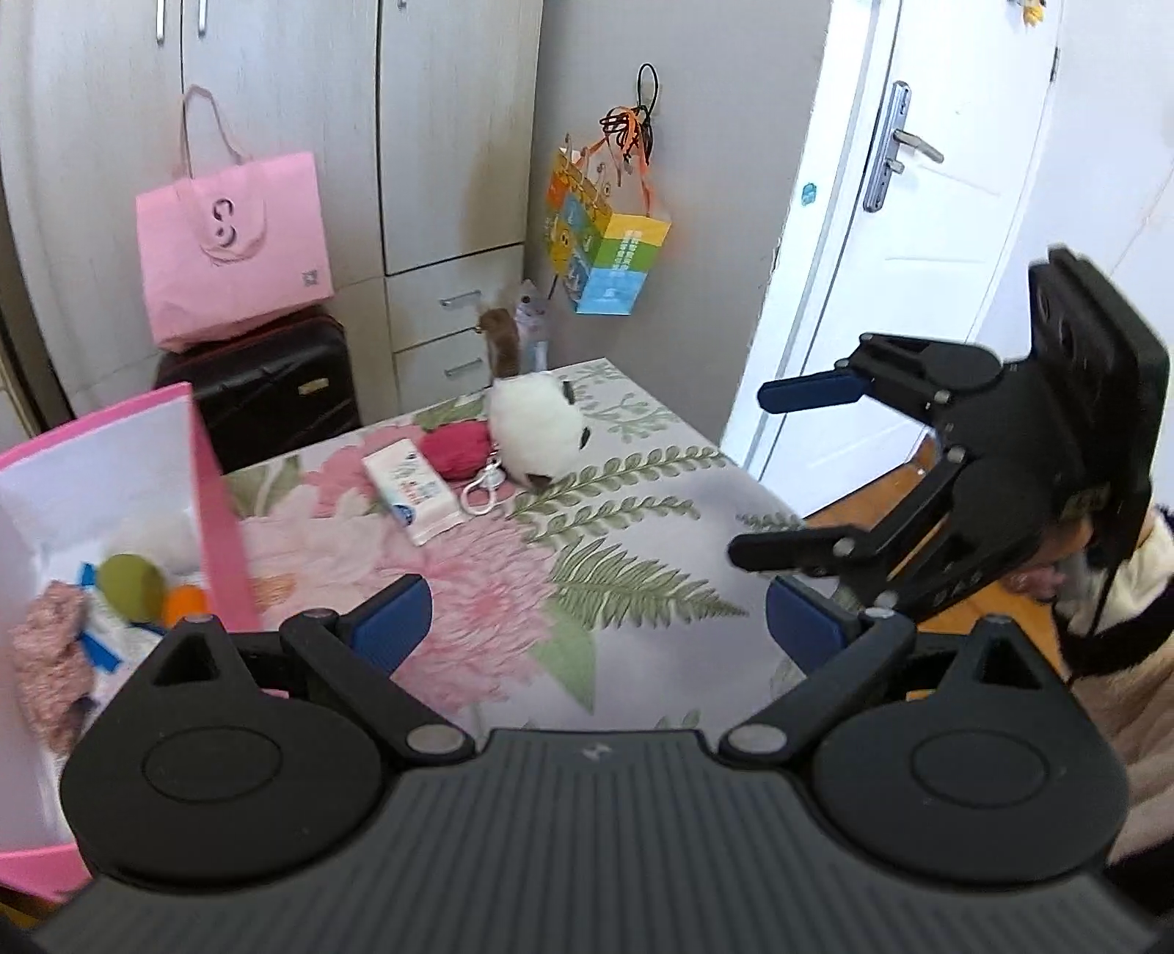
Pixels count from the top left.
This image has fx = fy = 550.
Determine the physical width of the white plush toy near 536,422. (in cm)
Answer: 6.5 centimeters
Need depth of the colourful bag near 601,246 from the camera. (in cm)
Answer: 79.8 centimeters
